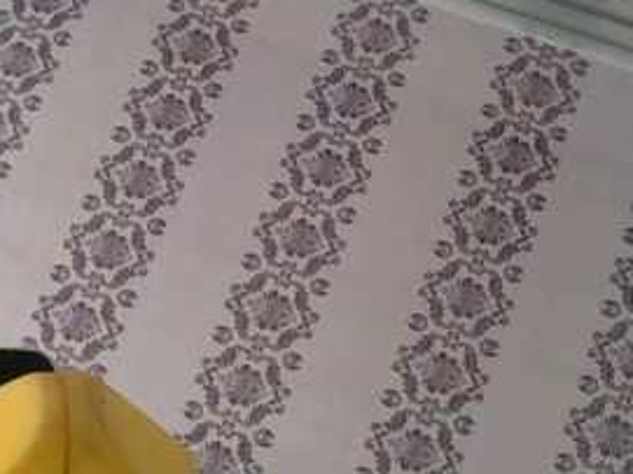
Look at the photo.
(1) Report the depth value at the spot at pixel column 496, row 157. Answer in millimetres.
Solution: roughly 725 millimetres
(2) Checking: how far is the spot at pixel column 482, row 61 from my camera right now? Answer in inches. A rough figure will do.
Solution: roughly 29 inches
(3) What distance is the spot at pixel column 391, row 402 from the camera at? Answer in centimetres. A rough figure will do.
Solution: roughly 69 centimetres
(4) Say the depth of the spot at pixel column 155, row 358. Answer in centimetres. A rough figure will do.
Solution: roughly 69 centimetres
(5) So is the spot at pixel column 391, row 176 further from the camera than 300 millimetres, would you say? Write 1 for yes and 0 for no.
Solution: 1
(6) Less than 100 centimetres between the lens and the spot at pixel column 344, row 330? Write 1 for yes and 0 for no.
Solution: 1
